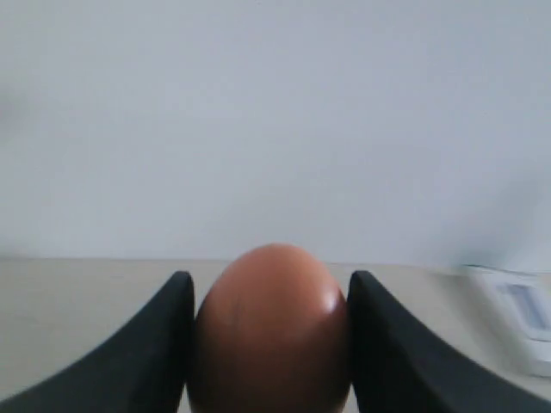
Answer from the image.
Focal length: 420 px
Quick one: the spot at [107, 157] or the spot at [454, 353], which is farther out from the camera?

spot at [107, 157]

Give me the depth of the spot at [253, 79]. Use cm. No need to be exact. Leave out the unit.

45

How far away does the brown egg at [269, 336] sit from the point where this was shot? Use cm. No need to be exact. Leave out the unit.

9

